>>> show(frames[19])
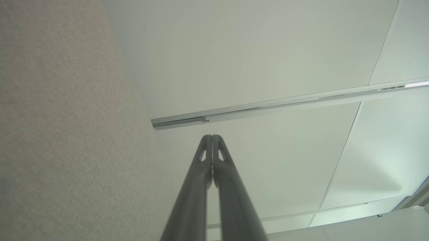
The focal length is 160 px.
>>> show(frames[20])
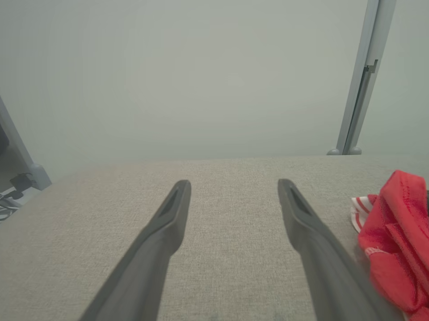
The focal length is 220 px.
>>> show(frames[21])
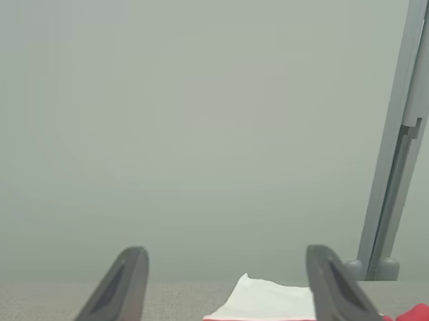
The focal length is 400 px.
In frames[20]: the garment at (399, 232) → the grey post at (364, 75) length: 23.4 inches
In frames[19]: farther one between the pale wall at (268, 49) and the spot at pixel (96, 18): The pale wall at (268, 49)
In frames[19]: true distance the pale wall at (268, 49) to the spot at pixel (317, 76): 10.5 inches
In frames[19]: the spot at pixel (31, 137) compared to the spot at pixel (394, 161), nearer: The spot at pixel (31, 137)
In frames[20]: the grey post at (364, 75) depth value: 22.8 inches
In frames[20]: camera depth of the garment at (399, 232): 5.8 inches
